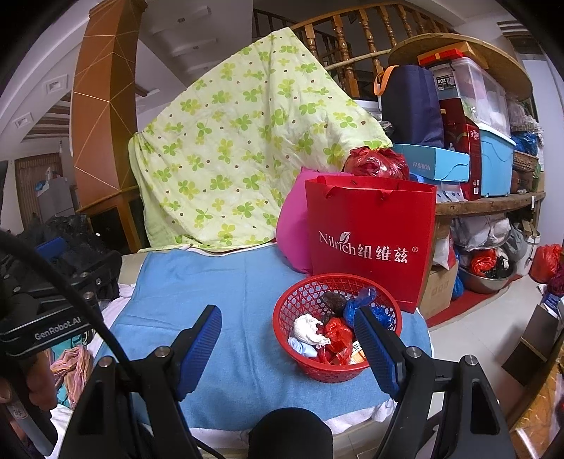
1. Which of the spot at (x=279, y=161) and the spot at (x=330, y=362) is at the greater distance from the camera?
spot at (x=279, y=161)
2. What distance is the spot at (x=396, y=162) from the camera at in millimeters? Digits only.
560
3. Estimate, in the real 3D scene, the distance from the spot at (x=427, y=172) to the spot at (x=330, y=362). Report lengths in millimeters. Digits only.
628
